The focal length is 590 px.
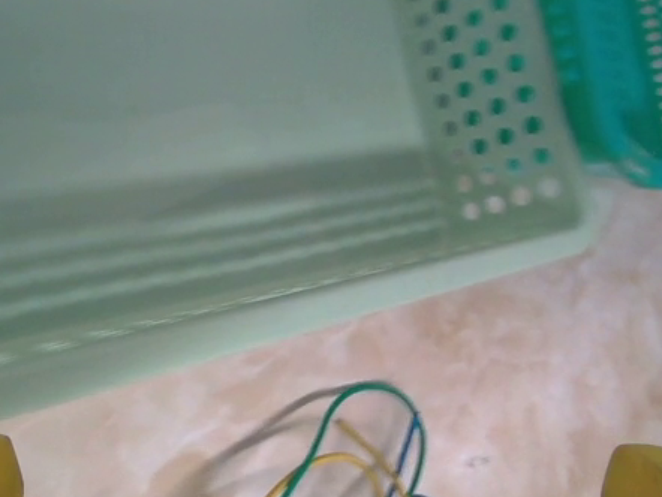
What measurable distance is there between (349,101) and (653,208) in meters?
0.271

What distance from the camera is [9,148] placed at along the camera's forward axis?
211 mm

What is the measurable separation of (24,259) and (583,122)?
22.4 centimetres

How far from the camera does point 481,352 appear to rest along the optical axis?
32.1 centimetres

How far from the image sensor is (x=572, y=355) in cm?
36.2

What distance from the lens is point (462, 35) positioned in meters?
0.293

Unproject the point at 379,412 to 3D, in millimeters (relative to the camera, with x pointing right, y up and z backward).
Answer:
(23, -78, -279)

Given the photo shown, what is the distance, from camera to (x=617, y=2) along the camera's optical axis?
0.452 m

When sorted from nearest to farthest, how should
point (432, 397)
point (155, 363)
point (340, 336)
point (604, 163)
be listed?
point (155, 363) < point (604, 163) < point (340, 336) < point (432, 397)

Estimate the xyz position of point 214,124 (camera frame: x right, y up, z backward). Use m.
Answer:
(-0.051, 0.054, -0.258)

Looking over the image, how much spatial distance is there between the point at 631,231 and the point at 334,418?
27.3cm

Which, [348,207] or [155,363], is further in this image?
[348,207]

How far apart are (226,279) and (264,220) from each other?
0.032 metres

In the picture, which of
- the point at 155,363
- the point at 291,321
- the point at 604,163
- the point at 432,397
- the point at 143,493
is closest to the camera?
the point at 155,363

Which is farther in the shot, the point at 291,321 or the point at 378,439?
the point at 378,439

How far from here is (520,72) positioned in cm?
27.1

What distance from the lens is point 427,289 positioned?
199 mm

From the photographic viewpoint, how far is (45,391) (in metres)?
0.132

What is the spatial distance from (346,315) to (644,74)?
0.381 meters

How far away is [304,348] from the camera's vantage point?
10.40 inches

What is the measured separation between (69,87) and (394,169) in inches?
6.28

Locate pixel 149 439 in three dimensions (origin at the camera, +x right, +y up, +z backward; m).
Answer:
(-0.070, -0.073, -0.221)

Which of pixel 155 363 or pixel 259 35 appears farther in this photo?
pixel 259 35
